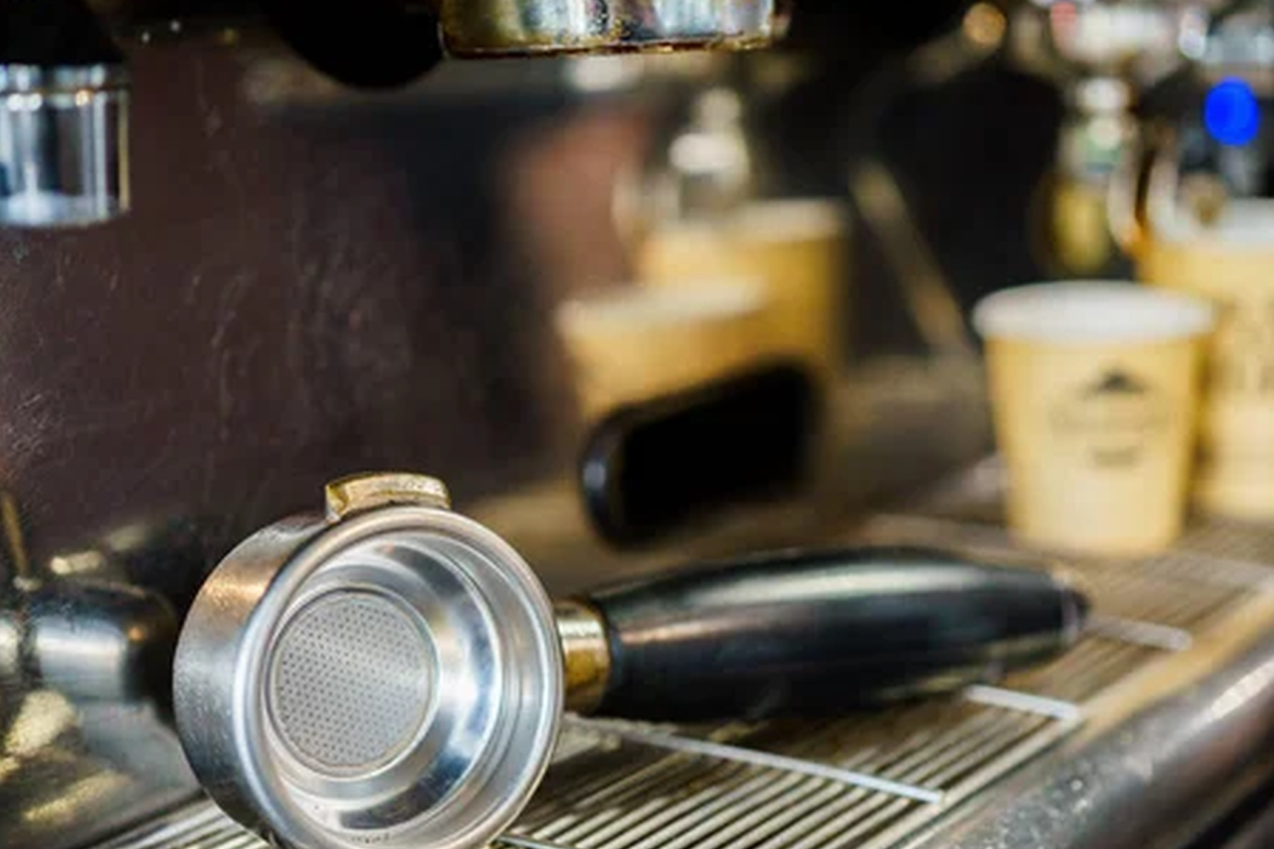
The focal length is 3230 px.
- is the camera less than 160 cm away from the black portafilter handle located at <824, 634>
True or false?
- True.
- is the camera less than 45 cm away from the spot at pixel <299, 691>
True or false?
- False.
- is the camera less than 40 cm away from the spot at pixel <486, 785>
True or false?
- False.
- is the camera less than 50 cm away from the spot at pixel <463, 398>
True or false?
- False.
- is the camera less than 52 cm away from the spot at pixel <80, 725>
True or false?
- False.
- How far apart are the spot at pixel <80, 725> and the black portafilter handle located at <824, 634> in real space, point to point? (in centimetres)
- Close to 17.6 cm.
